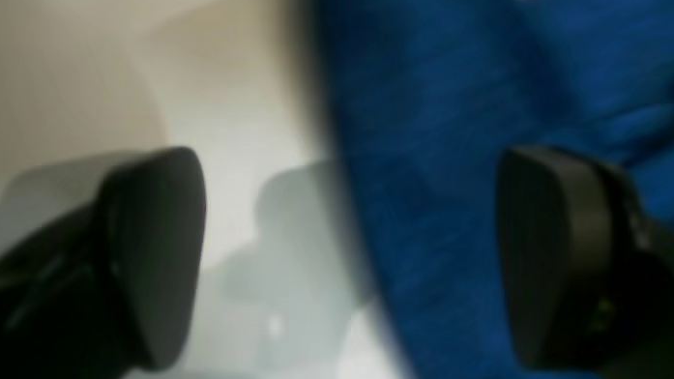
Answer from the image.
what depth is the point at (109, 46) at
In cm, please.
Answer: roughly 13.1 cm
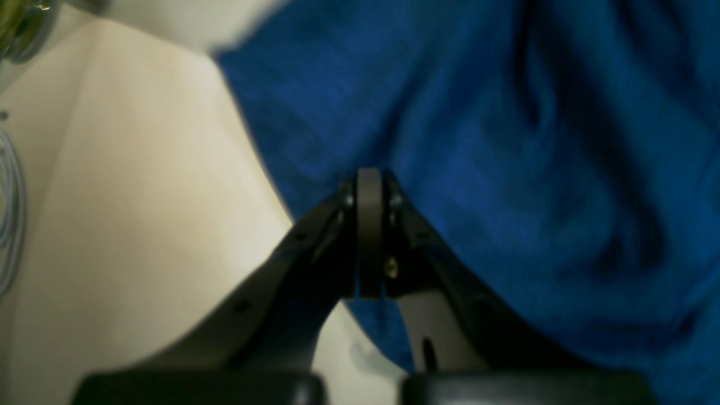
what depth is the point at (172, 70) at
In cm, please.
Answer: roughly 20.1 cm
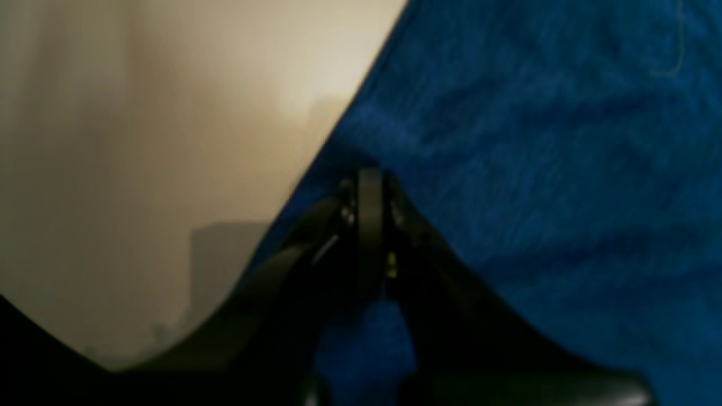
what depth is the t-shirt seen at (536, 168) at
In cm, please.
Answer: roughly 11.6 cm
